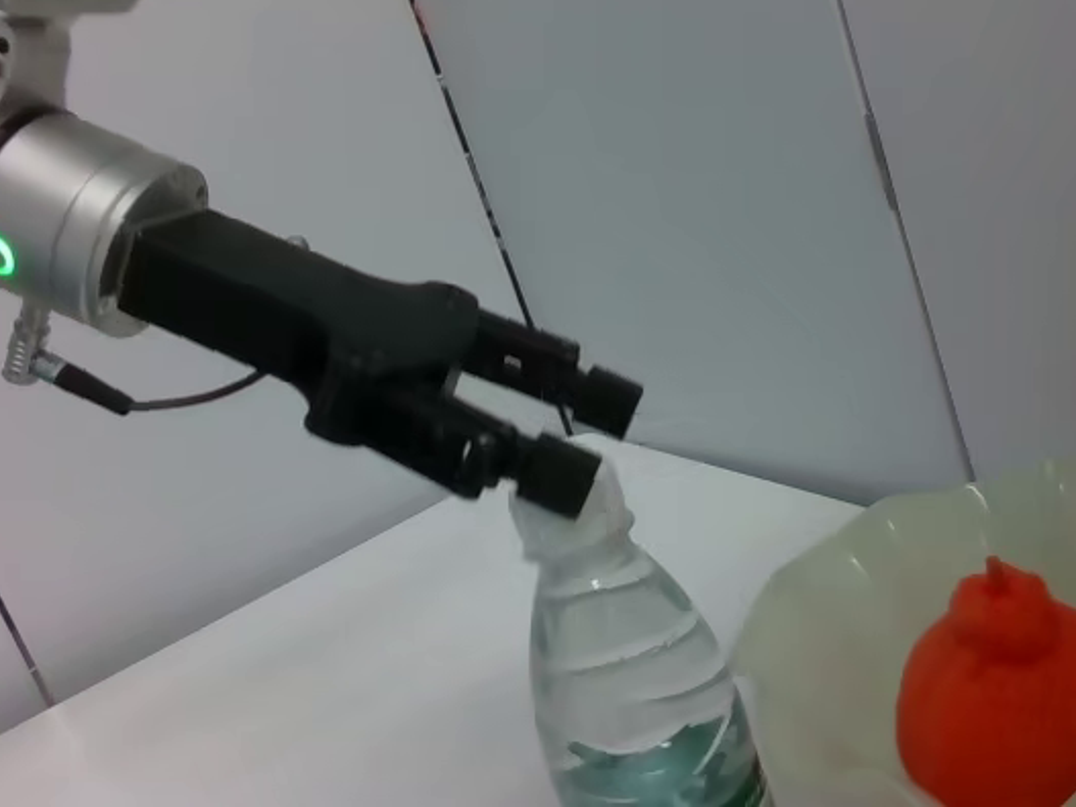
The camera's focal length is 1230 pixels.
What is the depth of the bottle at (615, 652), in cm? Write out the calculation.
Actual size ≈ 5.3 cm
Edge pixels: (530, 677), (708, 626)
Apparent size = √((708 - 530)² + (677 - 626)²) = 185 px
Depth = focal length × actual size / apparent size = 1230 × 5.3 / 185 = 35.2 cm
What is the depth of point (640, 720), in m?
0.34
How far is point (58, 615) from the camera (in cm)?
82.7
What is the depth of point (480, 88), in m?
0.86
